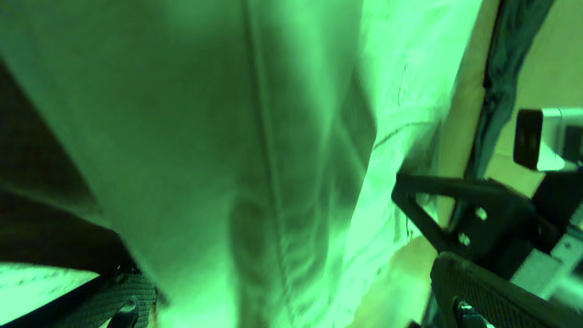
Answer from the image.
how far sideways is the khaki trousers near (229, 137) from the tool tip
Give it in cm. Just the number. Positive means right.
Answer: -2.2
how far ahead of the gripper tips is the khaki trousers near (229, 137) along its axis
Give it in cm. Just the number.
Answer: 2.6
